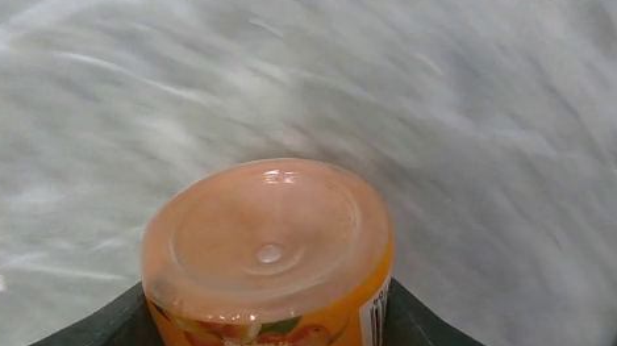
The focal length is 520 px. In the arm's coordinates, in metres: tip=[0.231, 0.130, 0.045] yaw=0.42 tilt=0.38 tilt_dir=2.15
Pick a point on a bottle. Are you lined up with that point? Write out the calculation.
Bottle: at (270, 255)
Going straight down, the gripper lands at: (274, 283)
Error right in the image: about 0.001 m
Error up in the image: about 0.020 m
Image right, in the arm's axes = (cos(yaw), sin(yaw)) = (cos(0.42), sin(0.42)) = (0.913, 0.408)
Image up, in the arm's axes = (-sin(yaw), cos(yaw)) = (-0.408, 0.913)
Move = error right * image right + error up * image up = 0.001 * (0.913, 0.408) + 0.020 * (-0.408, 0.913) = (-0.007, 0.019) m
Target = tip + move = (0.231, 0.130) + (-0.007, 0.019) = (0.224, 0.149) m
Length of the move = sqrt((-0.007)^2 + 0.019^2) = 0.02025 m
Lined up (within 0.02 m)? 0.02025 >= 0.02, so no
